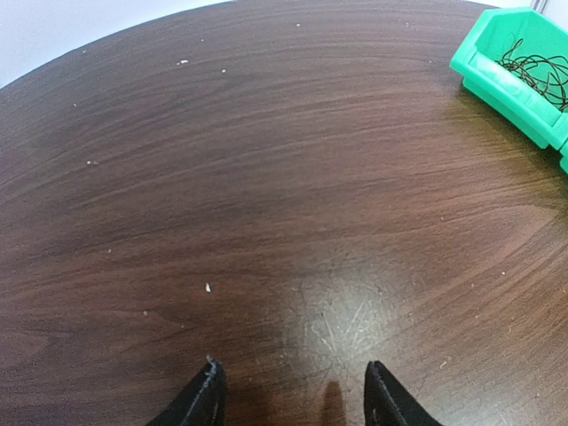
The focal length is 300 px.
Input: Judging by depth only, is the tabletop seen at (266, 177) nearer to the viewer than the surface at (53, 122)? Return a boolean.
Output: True
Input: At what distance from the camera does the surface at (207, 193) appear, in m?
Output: Approximately 0.181m
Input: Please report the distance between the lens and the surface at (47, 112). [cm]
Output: Approximately 24.5cm
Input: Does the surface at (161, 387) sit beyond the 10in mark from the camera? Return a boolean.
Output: False
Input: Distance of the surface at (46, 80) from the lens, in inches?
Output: Approximately 11.3in
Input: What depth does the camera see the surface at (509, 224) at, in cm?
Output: Approximately 16.5cm
